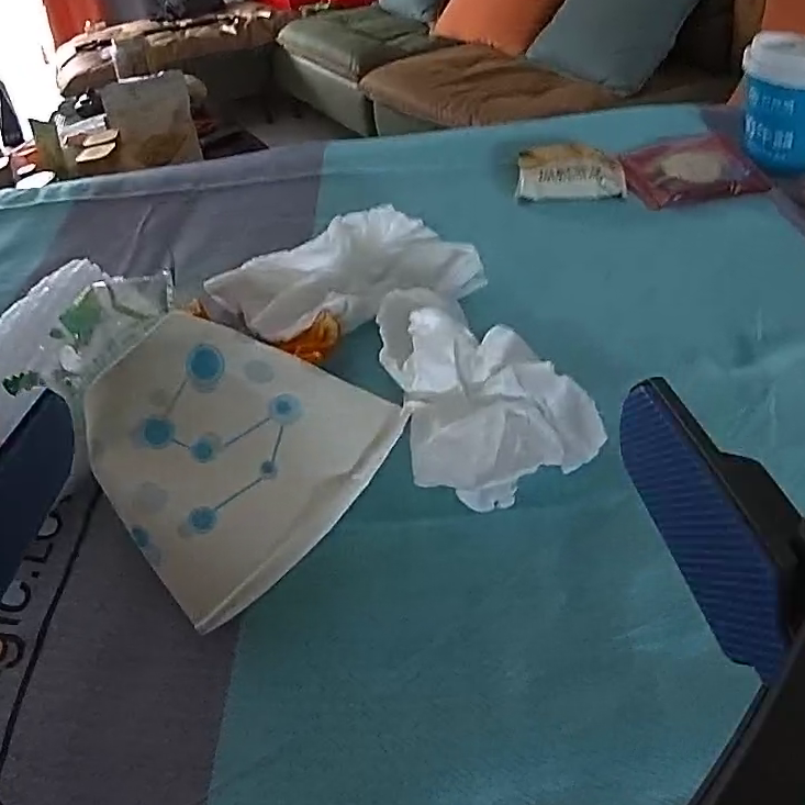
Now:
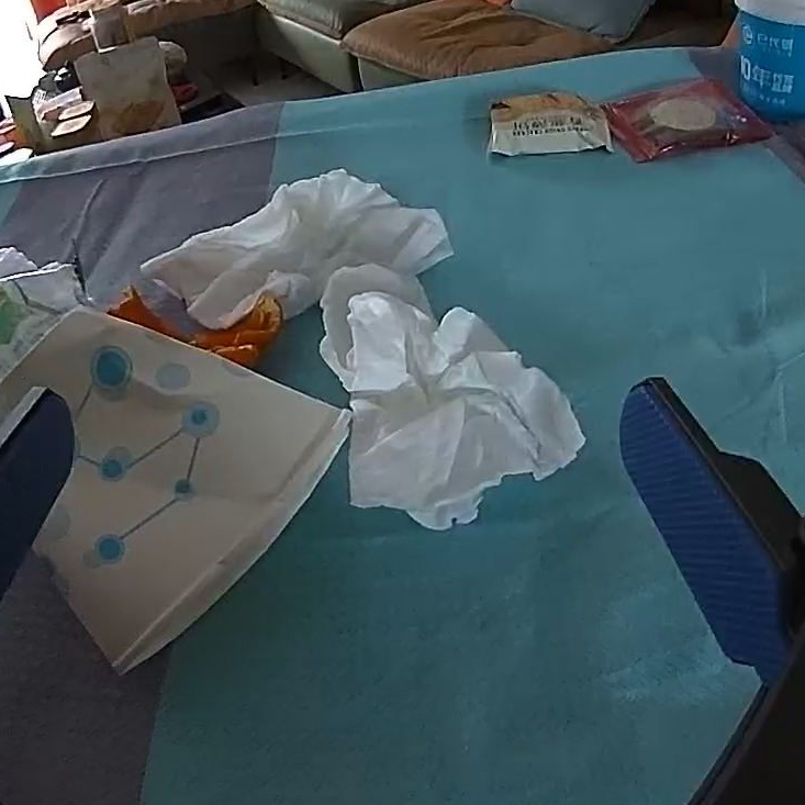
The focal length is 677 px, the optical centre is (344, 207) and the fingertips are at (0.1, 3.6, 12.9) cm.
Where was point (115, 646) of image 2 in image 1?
[199, 610]
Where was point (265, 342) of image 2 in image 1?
[325, 352]
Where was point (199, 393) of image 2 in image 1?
[282, 387]
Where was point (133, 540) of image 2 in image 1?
[223, 513]
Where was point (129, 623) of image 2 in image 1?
[212, 589]
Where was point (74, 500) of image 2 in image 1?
[168, 477]
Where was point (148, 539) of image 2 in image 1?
[235, 513]
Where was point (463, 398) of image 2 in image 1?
[501, 403]
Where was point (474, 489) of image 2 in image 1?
[514, 475]
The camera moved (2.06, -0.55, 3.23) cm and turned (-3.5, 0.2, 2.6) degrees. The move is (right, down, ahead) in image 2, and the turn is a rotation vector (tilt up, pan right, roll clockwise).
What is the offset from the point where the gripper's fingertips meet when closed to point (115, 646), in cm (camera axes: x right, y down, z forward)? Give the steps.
Match in image 1: (199, 610)
Lens distortion: too large to triangulate
Depth by eye ≈ 13.4 cm
Right of the camera ≈ -5.6 cm
Down from the camera ≈ 10.8 cm
From the fingertips = (right, down, depth) − fingertips = (-5.6, 10.8, 13.4) − (0.1, 3.6, 12.9) = (-5.7, 7.2, 0.5) cm
Between the fingers? no
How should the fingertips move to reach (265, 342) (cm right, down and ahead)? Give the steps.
Match in image 1: (325, 352)
Lens distortion: small
Without the rotation = (325, 352) rotated by (3.5, -0.2, -2.6) degrees = (328, 310)
Shift in x = 328 − 265 = 63 px
Pixels from centre = 328 − 344 = -16 px
Depth = (focal length × move right − pixels from centre × move ahead) ÷ shift = (677 × 2.06 − (-16) × 3.23) ÷ 63 = (1394.62 − (-51.68)) ÷ 63 = 1446.3 ÷ 63 = 23.0 cm
Right of the camera = (x − centre x) × depth ÷ focal length = (265 − 344) × 23.0 ÷ 677 = -2.7 cm
Down from the camera = (y − centre y) × depth ÷ focal length = (342 − 207) × 23.0 ÷ 677 = 4.6 cm
From the fingertips = (right, down, depth) − fingertips = (-2.7, 4.6, 23.0) − (0.1, 3.6, 12.9) = (-2.8, 1.0, 10.1) cm
Between the fingers? no
